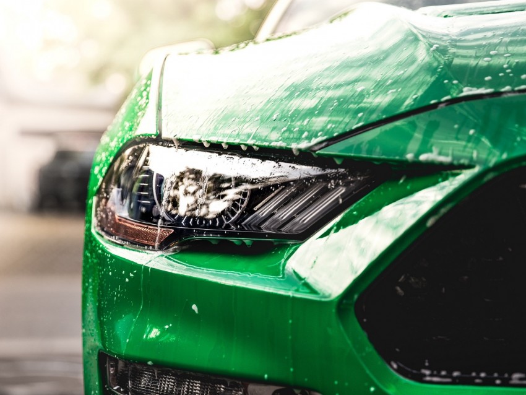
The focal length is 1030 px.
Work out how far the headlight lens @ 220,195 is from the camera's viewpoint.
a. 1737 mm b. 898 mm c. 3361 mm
a
